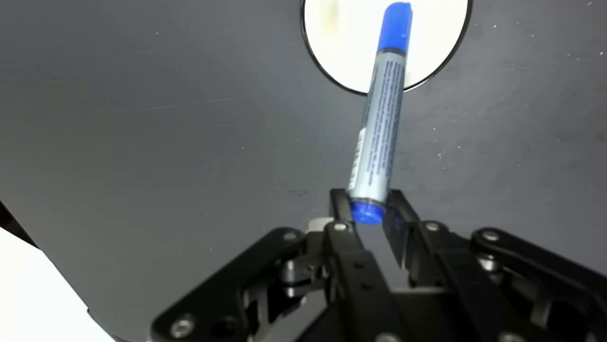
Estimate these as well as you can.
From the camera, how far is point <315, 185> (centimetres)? 37.9
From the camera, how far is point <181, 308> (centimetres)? 8.7
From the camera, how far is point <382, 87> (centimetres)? 19.0
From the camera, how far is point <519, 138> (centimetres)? 31.4
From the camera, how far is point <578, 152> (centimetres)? 31.1
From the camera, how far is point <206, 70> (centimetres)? 33.2
